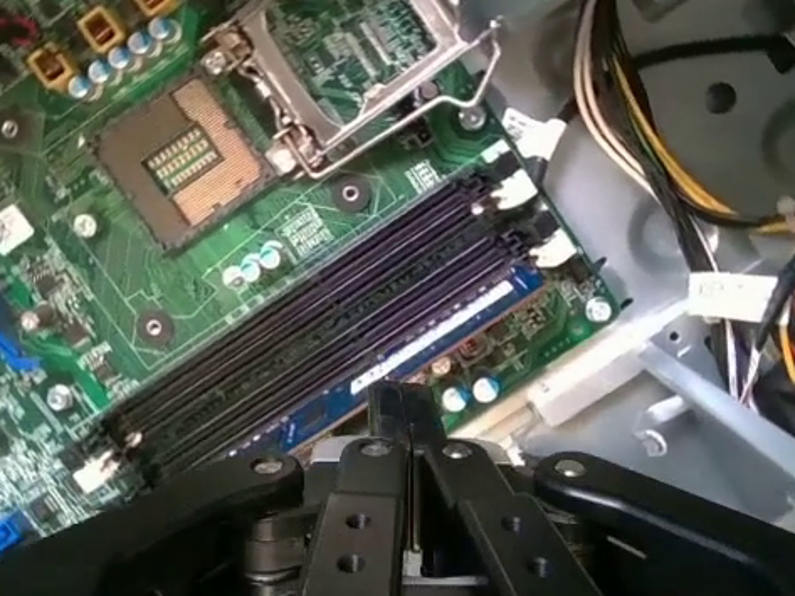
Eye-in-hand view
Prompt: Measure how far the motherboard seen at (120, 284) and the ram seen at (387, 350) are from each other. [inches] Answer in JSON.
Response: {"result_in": 3.4}

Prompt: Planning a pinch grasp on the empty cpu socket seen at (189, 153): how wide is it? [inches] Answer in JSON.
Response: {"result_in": 1.6}

